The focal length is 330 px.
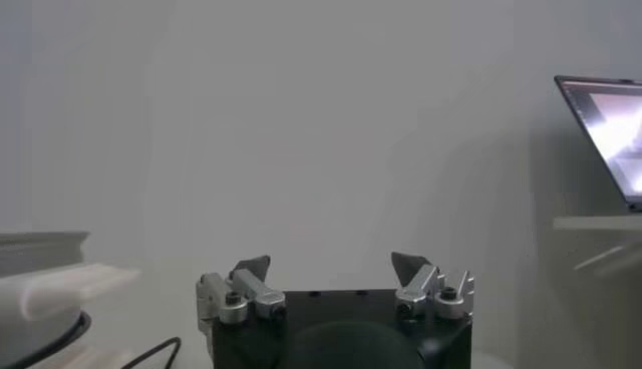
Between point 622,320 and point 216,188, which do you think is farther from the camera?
point 622,320

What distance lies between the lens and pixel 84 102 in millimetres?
501

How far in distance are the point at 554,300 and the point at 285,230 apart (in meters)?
0.48

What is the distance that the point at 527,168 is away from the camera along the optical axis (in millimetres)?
581

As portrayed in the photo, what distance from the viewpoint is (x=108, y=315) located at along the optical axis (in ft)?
1.59

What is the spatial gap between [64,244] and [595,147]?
0.64 metres

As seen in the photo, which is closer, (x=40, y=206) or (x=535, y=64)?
(x=40, y=206)

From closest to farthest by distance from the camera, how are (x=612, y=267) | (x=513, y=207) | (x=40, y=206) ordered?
(x=612, y=267) → (x=40, y=206) → (x=513, y=207)

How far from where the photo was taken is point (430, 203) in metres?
0.55

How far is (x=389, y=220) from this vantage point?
1.780 feet

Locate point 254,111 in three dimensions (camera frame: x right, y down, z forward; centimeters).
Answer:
(-11.0, -12.6, 52.9)

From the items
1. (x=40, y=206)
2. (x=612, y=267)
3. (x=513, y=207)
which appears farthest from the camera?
(x=513, y=207)

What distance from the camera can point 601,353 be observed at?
0.57 metres

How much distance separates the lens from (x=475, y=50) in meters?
0.58

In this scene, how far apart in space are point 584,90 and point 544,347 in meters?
0.43

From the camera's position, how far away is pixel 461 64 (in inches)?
22.82

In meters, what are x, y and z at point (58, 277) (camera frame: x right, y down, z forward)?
(-0.153, 0.050, 0.189)

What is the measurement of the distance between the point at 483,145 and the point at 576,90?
0.16m

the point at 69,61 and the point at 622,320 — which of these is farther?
the point at 622,320

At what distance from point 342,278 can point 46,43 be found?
0.58 meters

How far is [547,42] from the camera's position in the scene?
1.992 ft

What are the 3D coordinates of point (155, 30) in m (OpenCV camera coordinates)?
(-0.262, -0.251, 0.514)

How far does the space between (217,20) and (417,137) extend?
0.38 metres
